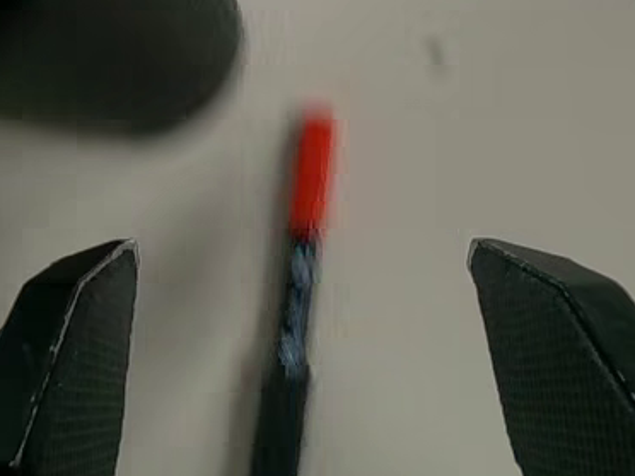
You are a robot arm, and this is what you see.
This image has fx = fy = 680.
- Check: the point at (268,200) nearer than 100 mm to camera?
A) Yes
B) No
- B)
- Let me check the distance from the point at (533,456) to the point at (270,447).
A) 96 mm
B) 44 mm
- A)
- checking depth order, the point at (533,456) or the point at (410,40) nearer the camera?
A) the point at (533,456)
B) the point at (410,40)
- A)
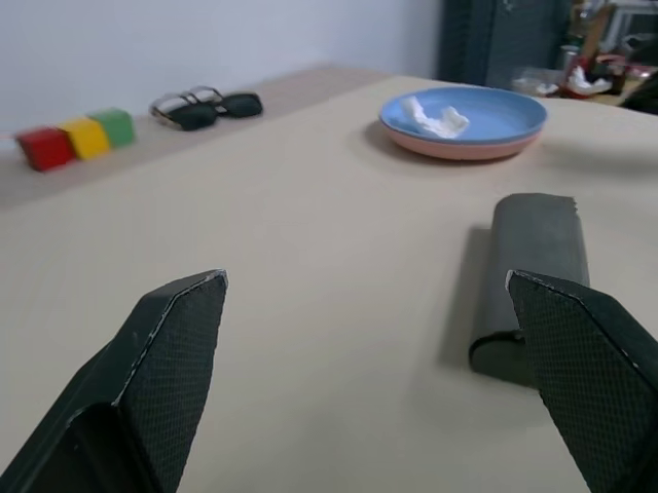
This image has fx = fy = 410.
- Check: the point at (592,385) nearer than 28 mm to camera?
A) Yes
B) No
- B)
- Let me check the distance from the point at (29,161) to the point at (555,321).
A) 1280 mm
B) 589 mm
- B)
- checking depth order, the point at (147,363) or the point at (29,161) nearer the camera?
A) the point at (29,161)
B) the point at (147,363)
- B)
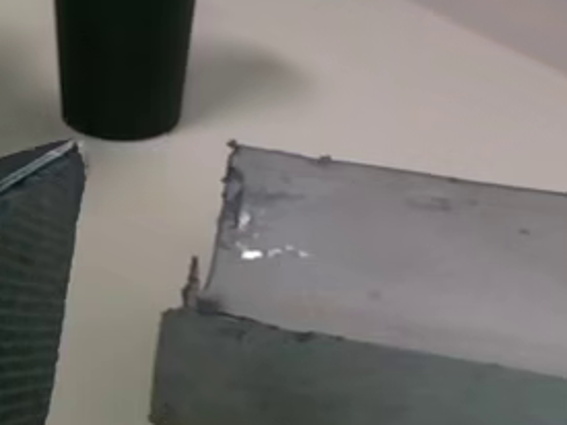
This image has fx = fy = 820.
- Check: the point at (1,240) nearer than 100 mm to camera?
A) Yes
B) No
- A)
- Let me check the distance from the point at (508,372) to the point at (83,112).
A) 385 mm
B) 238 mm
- B)
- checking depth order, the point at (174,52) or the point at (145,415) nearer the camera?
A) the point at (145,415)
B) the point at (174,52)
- A)
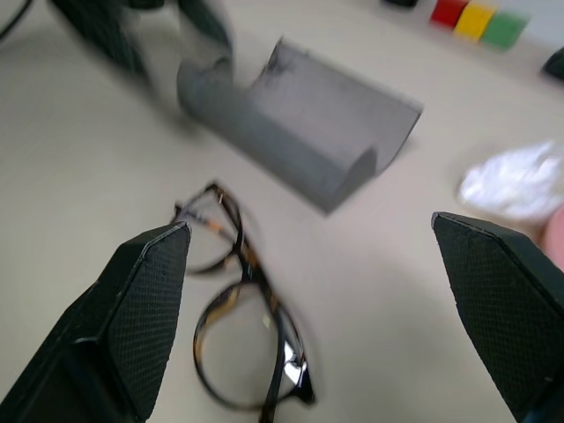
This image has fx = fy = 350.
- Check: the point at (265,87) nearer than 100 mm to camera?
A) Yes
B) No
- B)
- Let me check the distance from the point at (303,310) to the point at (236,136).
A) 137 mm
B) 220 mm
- A)
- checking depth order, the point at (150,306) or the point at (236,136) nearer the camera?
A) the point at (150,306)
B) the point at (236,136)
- A)
